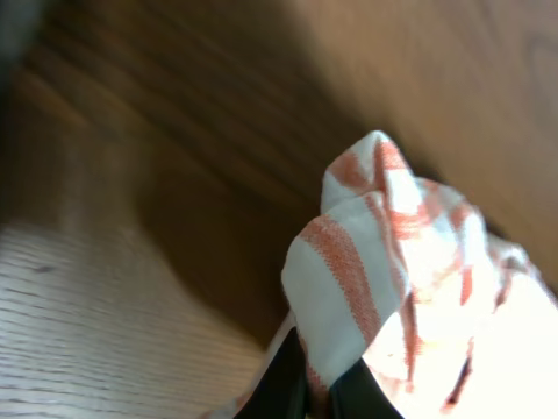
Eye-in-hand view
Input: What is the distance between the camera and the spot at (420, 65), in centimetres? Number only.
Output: 28.4
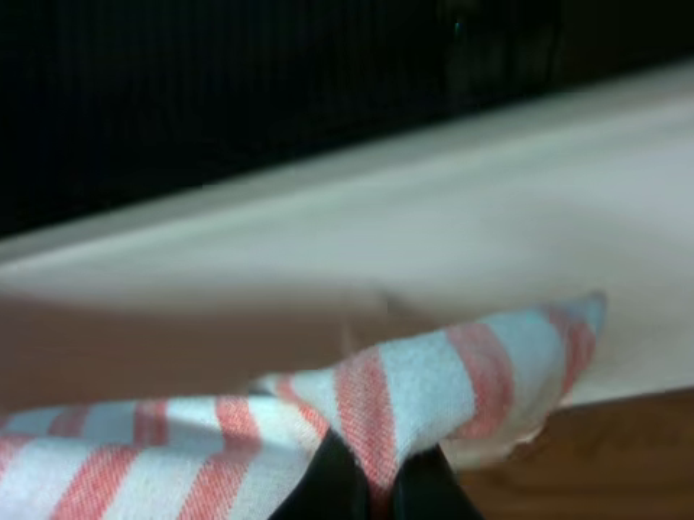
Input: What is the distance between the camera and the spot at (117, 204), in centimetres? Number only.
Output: 46.9
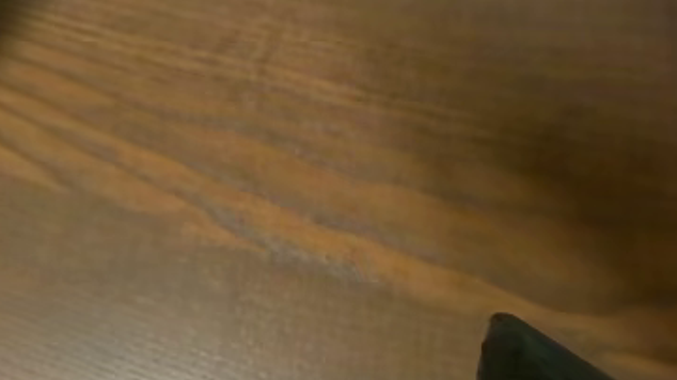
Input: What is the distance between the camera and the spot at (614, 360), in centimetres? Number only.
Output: 26.5
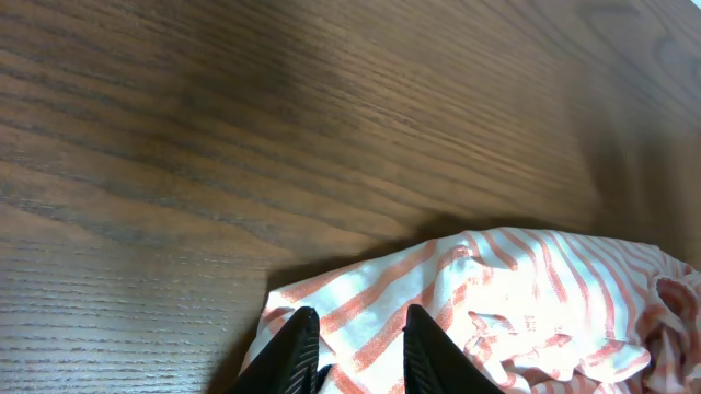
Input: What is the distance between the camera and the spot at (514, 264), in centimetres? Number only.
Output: 22.3
